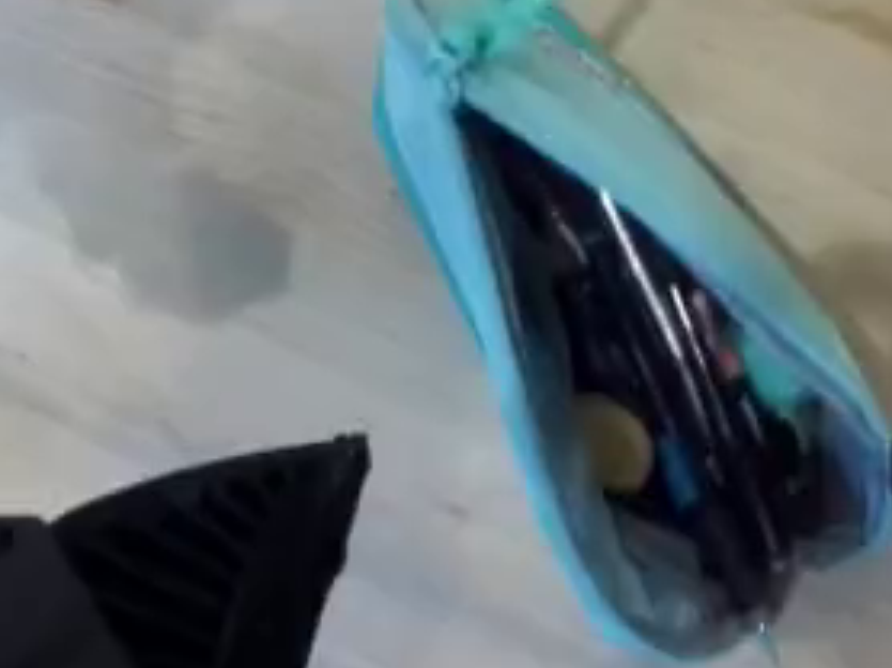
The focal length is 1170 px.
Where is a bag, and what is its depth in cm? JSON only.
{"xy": [691, 415], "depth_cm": 38.3}
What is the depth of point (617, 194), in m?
0.321
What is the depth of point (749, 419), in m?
0.388
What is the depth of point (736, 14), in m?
0.411
